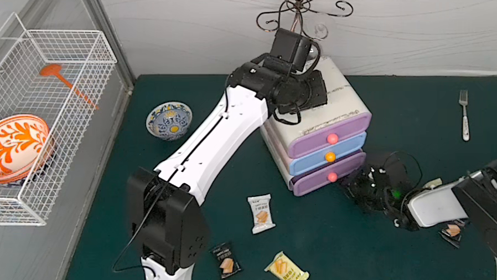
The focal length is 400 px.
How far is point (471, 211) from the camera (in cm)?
55.8
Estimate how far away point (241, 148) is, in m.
0.595
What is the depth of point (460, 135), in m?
1.098
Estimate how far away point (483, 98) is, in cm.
119.8
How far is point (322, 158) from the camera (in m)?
0.912
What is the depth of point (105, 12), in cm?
106.2
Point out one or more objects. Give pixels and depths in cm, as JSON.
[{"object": "black cookie packet", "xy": [227, 266], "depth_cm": 85.7}, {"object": "yellow cookie packet", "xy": [282, 266], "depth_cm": 85.8}, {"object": "orange spatula", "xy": [53, 69], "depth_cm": 79.5}, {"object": "blue patterned bowl", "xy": [163, 118], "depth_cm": 109.5}, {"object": "metal fork", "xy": [464, 93], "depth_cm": 119.8}, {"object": "orange patterned plate", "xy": [14, 146], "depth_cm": 65.1}]
